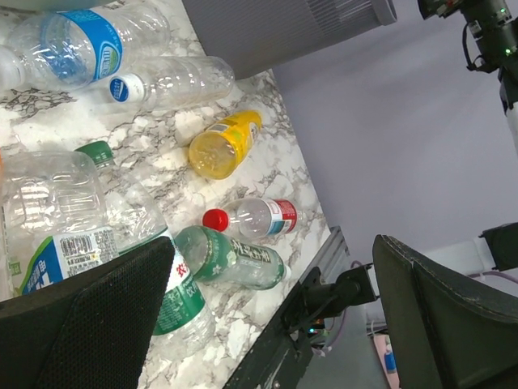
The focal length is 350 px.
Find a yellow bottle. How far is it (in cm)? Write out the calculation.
Position in the image: (220, 147)
Endpoints: (213, 125), (241, 161)
Size in pixels = sqrt((241 - 213)^2 + (161 - 125)^2) = 46 px
Physical size ≈ 6.1 cm
Distance = focal length * physical size / size in pixels = 350 * 6.1 / 46 = 46.4 cm
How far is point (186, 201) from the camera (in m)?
0.472
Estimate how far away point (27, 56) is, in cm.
27.9
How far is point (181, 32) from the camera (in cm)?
55.8
